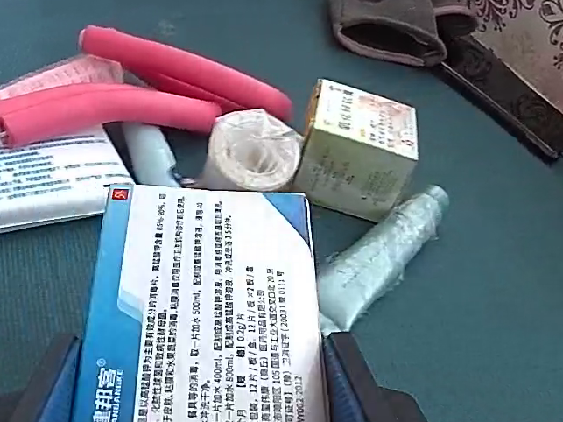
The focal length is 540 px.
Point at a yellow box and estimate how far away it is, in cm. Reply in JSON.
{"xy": [362, 140], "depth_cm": 22.9}
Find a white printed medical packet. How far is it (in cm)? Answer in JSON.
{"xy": [201, 390], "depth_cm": 10.7}
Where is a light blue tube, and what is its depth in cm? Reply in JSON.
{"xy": [367, 270], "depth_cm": 22.3}
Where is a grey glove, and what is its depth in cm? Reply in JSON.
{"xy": [386, 14], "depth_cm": 38.2}
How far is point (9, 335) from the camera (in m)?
0.19
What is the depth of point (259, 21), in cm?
39.3
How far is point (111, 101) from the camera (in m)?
0.24
